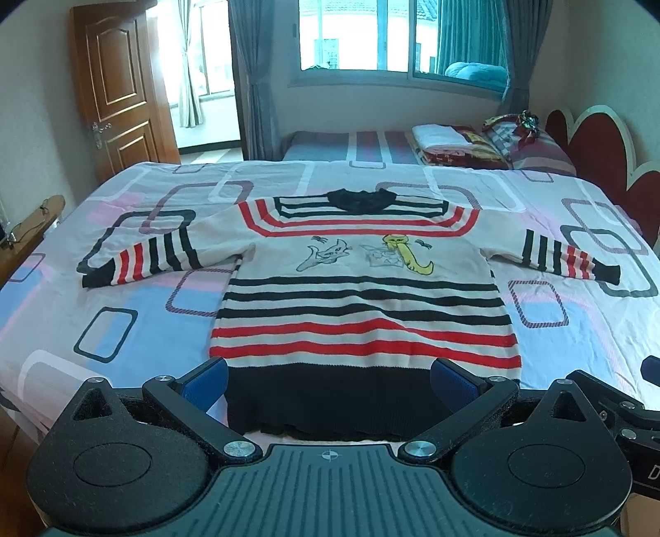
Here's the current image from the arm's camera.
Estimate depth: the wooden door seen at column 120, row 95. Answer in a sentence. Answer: The distance between the camera and the wooden door seen at column 120, row 95 comes out to 1.39 meters.
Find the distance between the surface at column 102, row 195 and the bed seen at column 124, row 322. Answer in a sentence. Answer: Measured in 3D, the distance from the surface at column 102, row 195 to the bed seen at column 124, row 322 is 0.55 meters.
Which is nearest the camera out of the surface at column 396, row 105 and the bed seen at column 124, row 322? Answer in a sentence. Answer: Between the surface at column 396, row 105 and the bed seen at column 124, row 322, the one closer to the camera is the bed seen at column 124, row 322.
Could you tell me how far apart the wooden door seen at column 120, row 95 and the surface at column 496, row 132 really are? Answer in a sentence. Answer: As the crow flies, the wooden door seen at column 120, row 95 to the surface at column 496, row 132 is 2.58 meters.
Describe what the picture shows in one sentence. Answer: A white sweater with red and black stripes is spread out on a bed in a bedroom, with a black robotic gripper in the foreground and a window and an open wooden door in the background.
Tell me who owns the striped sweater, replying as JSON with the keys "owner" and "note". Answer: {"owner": null, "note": "The photo can't show who owns the sweater."}
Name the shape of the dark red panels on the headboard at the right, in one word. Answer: Heart
